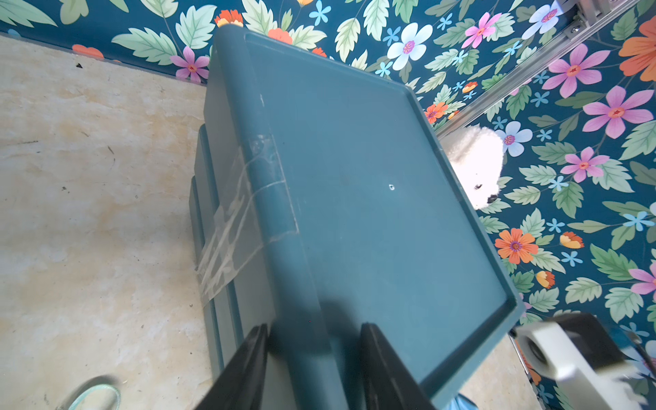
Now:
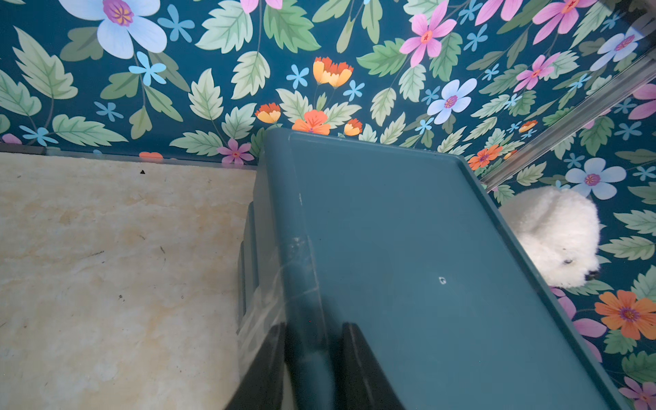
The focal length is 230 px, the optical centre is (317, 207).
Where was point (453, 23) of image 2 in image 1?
out of view
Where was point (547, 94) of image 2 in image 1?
[488, 56]
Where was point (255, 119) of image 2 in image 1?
[215, 27]
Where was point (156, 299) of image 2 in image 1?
[107, 195]
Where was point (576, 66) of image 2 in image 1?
[512, 31]
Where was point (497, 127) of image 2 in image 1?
[445, 83]
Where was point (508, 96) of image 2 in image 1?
[457, 52]
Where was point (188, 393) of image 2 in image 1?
[147, 278]
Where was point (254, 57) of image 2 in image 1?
out of view
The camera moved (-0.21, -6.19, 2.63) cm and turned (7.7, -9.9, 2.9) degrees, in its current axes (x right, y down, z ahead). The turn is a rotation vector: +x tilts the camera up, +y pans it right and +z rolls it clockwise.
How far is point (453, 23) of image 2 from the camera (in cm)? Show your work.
Same point in image 1: out of view, so can't triangulate
Estimated depth ≈ 31.5 cm
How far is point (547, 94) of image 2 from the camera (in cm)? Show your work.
Same point in image 1: (488, 56)
Lens distortion: small, but non-square pixels can throw off triangulation
Estimated depth ≈ 45.6 cm
